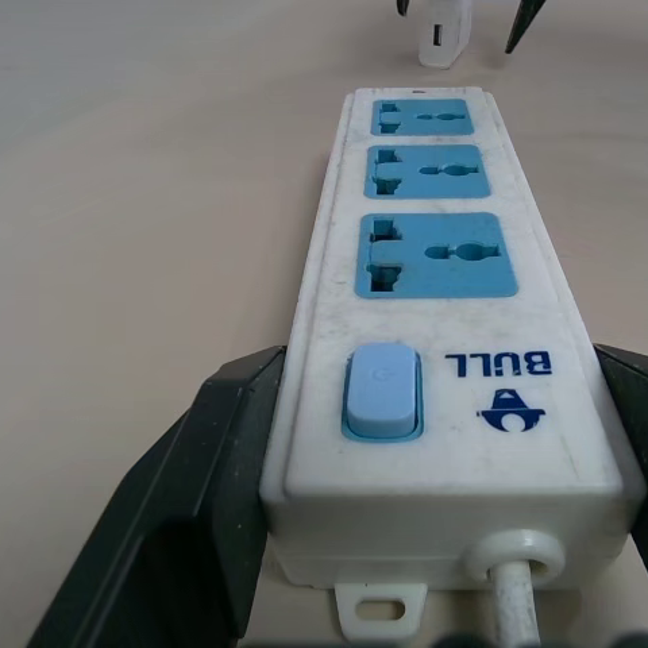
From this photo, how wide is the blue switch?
roughly 0.011 meters
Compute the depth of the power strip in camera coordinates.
roughly 0.080 meters
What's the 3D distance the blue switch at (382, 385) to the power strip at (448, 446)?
roughly 0.014 meters
